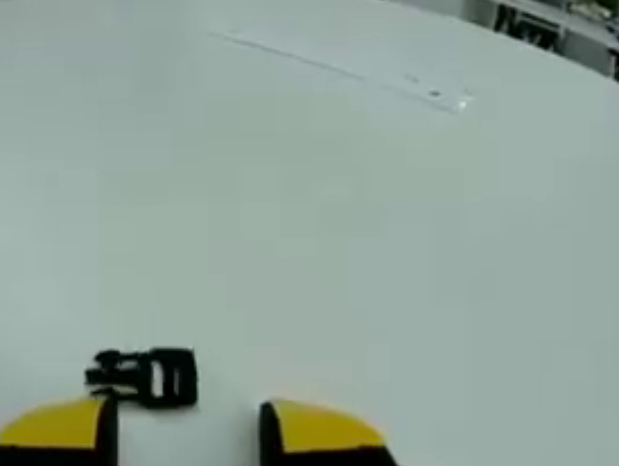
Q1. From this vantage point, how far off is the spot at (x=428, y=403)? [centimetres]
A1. 14.5

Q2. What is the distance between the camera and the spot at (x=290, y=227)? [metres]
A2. 0.208

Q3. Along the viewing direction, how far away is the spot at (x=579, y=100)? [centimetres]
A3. 51.3

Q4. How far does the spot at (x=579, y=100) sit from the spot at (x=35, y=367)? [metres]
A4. 0.612

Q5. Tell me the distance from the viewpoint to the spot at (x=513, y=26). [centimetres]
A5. 294.0

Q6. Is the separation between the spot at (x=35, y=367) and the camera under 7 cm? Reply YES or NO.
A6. NO

